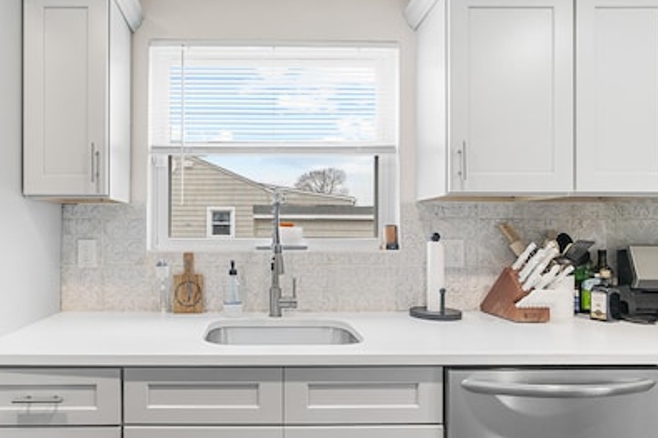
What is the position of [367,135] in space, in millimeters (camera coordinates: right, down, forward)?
(154, -355, 2499)

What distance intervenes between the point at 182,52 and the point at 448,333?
5.02 ft

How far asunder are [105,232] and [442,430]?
148 centimetres

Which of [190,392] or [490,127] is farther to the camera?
[490,127]

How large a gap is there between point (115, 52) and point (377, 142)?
1.12m

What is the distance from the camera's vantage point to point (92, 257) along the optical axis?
2243mm

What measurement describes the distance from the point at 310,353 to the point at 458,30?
123cm

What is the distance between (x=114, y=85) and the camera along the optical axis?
199cm

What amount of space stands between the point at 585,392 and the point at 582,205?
108 cm

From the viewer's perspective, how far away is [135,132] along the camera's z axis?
2.30 metres

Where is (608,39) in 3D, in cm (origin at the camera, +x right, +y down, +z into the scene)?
(94, -62, 213)

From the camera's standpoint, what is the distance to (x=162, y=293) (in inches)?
89.5

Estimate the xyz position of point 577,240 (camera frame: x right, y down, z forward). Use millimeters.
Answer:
(995, 90, 2503)

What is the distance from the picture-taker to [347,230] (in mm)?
2514

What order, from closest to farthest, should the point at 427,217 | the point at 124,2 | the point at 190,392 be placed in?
1. the point at 190,392
2. the point at 124,2
3. the point at 427,217

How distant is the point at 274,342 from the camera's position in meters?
2.22

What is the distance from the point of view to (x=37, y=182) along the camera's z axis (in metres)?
1.85

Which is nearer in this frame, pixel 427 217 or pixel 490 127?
pixel 490 127

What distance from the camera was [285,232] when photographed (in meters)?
2.29

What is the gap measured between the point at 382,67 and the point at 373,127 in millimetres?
256

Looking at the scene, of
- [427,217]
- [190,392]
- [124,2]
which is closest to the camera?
[190,392]

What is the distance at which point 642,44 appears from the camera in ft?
7.03
